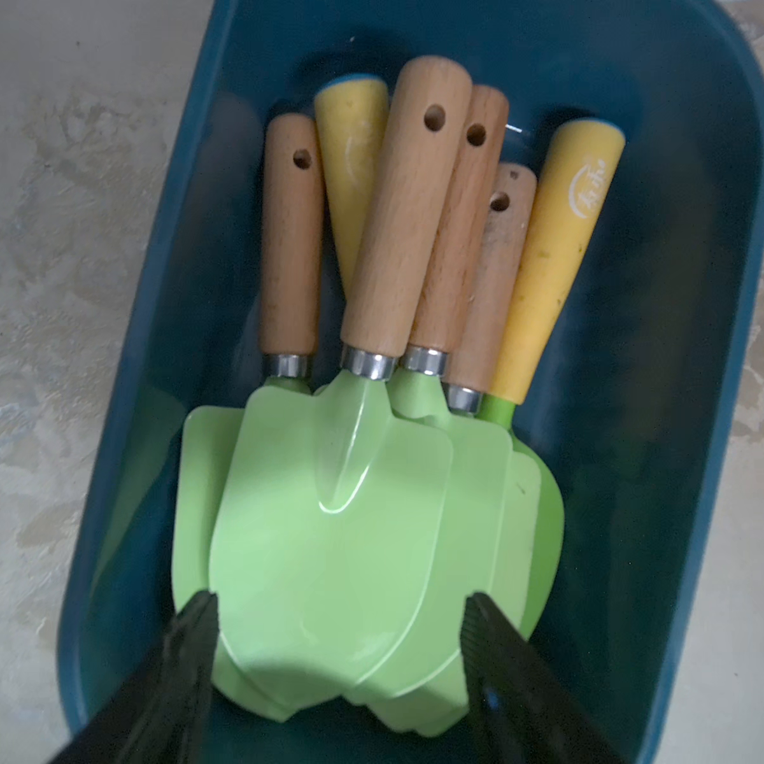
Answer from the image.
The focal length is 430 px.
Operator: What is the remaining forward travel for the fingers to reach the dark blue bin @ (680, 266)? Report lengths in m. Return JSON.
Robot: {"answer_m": 0.079}
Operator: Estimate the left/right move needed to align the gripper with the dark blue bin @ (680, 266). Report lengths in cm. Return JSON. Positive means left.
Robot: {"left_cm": -11.1}
